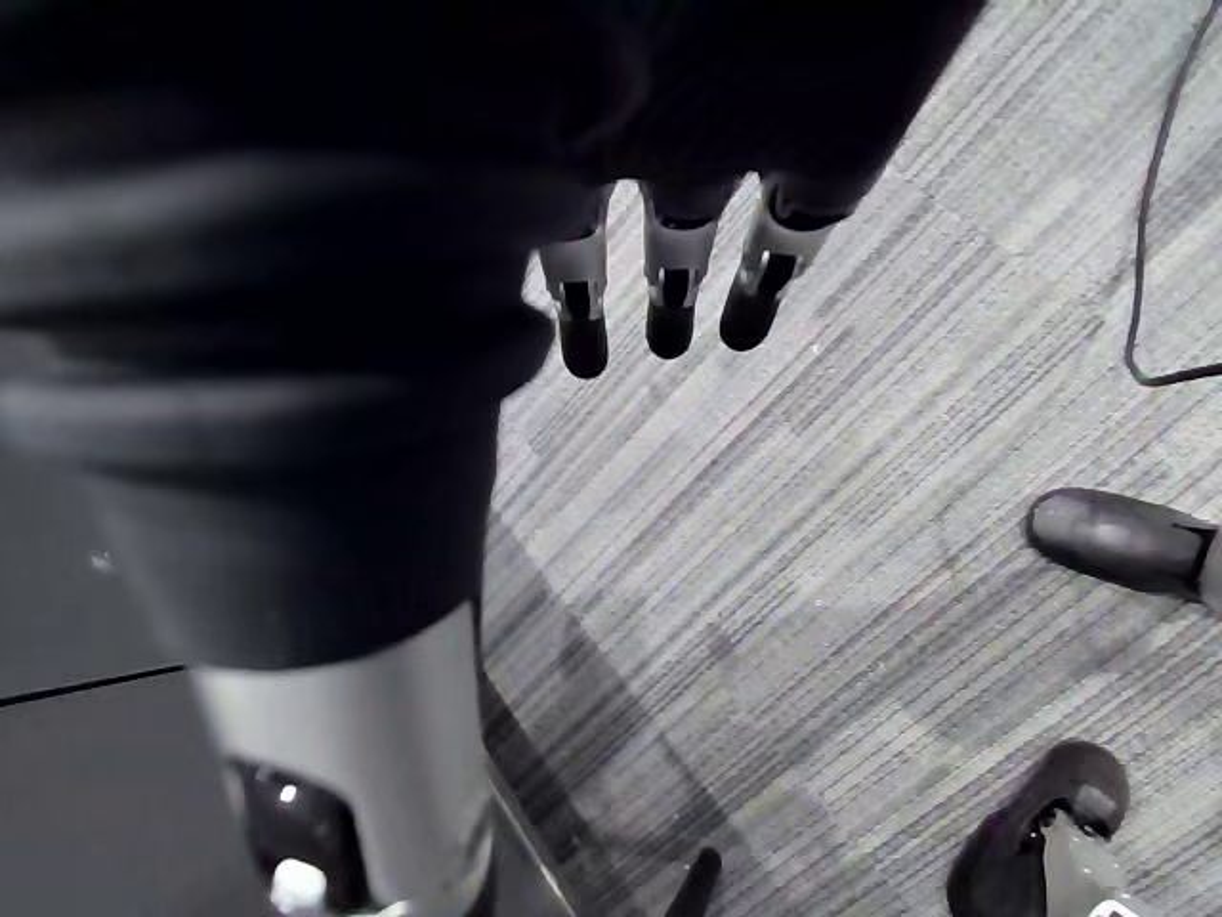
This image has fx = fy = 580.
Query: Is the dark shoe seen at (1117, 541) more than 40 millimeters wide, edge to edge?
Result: yes
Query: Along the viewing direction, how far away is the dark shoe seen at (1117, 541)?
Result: 0.480 meters
